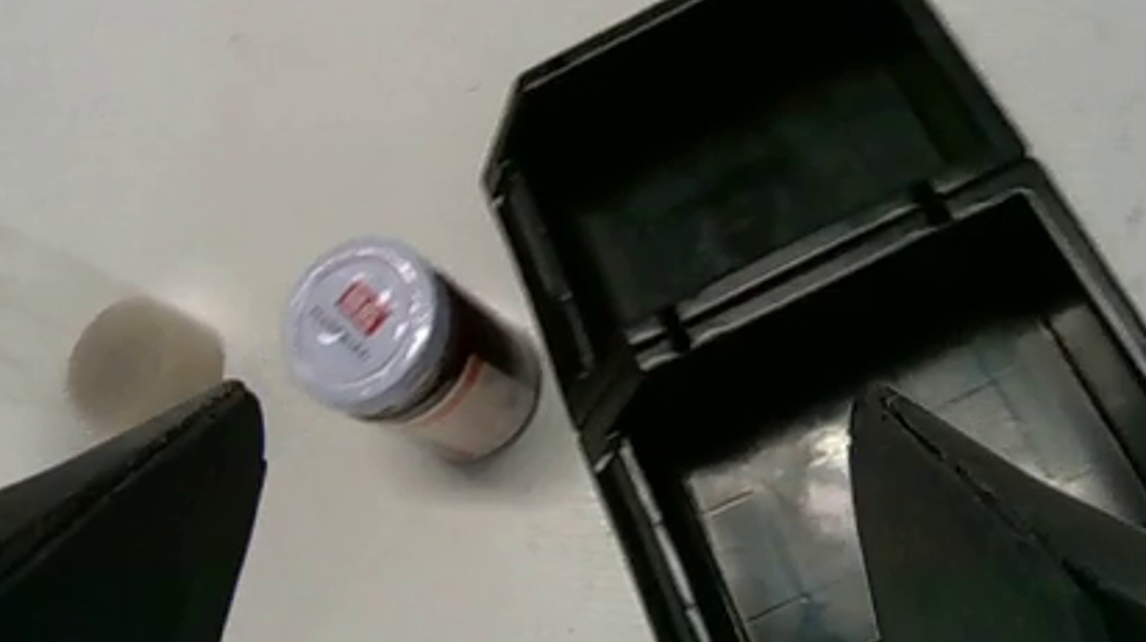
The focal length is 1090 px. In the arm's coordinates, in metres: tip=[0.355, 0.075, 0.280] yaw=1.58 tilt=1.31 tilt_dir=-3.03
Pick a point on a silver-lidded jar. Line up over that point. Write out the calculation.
Silver-lidded jar: at (393, 346)
Going straight down, the gripper lands at: (839, 620)
Offset right in the picture ≈ -0.126 m
Offset up in the picture ≈ 0.081 m
Picture right, in the arm's axes = (cos(yaw), sin(yaw)) = (cos(1.58), sin(1.58)) = (-0.009, 1.000)
Picture up, in the arm's axes = (-sin(yaw), cos(yaw)) = (-1.000, -0.009)
Move = offset right · picture right + offset up · picture up = -0.126 · (-0.009, 1.000) + 0.081 · (-1.000, -0.009) = (-0.080, -0.127) m
Target = tip + move = (0.355, 0.075) + (-0.080, -0.127) = (0.275, -0.052) m
Length of the move = √((-0.080)² + (-0.127)²) = 0.150 m
Already lined up (within 0.02 m)? 0.150 ≥ 0.02, so no
